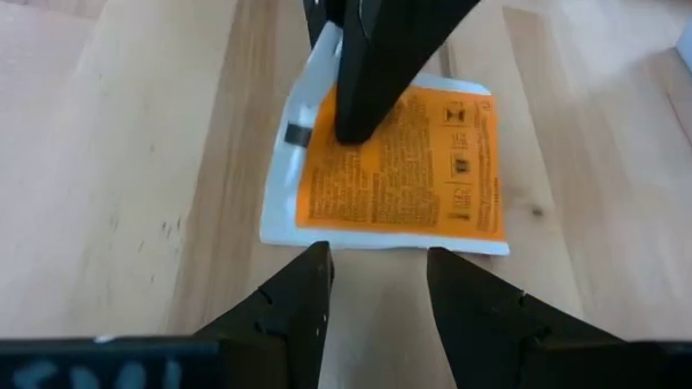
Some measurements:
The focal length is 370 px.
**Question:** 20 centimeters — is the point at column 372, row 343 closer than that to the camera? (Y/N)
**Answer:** Y

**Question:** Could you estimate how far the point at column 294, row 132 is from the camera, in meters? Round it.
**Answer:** Approximately 0.11 meters.

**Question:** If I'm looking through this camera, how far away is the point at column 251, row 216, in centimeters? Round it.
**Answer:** Around 10 centimeters.

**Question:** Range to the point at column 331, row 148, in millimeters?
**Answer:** The point at column 331, row 148 sits about 114 millimeters away.

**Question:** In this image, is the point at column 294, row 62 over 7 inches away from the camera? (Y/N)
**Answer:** N

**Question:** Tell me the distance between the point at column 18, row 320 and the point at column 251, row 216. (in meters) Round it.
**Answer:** approx 0.05 meters

